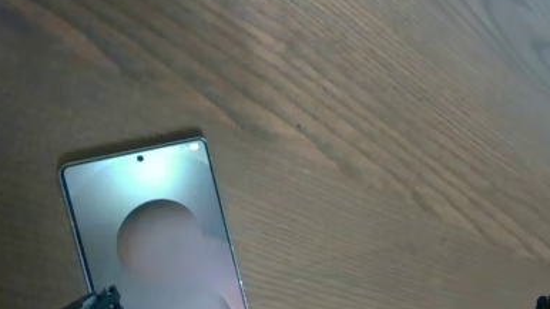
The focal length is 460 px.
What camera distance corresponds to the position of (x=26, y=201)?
0.238 metres

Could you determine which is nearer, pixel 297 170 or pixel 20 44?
pixel 20 44

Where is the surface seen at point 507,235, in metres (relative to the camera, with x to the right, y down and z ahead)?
(0.237, 0.083, 0.444)

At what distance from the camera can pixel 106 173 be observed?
24.9cm

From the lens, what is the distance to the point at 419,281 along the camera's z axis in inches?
14.58

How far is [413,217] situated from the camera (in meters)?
0.375

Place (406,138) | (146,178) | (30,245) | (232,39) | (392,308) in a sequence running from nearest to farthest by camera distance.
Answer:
1. (30,245)
2. (146,178)
3. (232,39)
4. (392,308)
5. (406,138)

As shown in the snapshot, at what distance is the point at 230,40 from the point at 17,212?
153 millimetres

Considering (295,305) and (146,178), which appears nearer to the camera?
(146,178)

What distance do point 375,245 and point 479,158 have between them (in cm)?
16.1

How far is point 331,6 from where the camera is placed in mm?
352

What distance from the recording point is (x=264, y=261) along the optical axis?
29.9 centimetres

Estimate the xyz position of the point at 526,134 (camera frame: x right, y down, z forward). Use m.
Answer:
(0.279, -0.022, 0.481)

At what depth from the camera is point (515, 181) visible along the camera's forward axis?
460mm

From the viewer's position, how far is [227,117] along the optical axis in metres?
0.297

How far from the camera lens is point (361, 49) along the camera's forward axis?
363 millimetres

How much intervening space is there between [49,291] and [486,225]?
0.365 m

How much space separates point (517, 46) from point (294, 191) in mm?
345

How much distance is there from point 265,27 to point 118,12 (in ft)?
0.308

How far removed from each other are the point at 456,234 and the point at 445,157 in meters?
0.071

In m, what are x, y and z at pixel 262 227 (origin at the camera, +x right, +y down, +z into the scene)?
(-0.007, 0.047, 0.302)

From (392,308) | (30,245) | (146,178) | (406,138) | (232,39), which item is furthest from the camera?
(406,138)

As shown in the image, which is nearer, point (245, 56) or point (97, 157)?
point (97, 157)
